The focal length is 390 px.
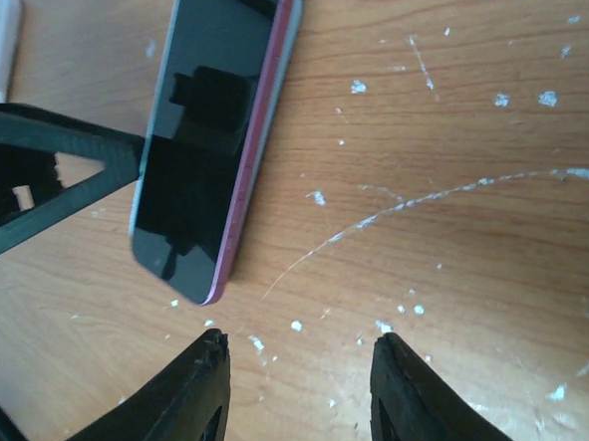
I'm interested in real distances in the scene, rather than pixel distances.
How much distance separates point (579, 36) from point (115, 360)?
0.29 metres

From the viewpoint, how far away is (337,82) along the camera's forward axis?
155mm

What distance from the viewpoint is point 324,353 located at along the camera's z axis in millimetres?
160

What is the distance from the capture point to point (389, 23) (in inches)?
5.57

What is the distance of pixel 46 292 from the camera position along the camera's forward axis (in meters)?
0.33

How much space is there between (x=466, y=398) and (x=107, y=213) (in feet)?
0.79

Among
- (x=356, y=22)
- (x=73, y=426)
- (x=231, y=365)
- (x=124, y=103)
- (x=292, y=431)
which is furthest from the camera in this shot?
(x=73, y=426)

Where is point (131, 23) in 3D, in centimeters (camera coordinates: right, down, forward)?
(-10.6, -12.8, 24.8)

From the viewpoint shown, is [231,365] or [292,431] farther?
[231,365]

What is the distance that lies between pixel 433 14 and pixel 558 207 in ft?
0.25

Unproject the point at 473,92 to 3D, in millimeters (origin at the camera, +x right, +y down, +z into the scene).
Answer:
(58, -42, 124)

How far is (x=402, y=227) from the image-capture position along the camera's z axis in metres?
0.14

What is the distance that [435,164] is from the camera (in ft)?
0.43

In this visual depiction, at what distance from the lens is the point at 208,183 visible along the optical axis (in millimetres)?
177

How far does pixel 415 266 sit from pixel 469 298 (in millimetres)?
20

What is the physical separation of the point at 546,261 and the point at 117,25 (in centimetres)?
28.2

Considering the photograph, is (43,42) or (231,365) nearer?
(231,365)

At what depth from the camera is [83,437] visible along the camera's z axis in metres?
0.05

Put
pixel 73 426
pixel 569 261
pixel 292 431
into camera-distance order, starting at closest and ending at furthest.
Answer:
pixel 569 261 → pixel 292 431 → pixel 73 426

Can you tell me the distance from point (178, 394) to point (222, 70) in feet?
0.47

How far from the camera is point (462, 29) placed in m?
0.13

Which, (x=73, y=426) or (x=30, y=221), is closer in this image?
(x=30, y=221)

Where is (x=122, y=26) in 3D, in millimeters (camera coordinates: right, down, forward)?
(-114, -129, 254)
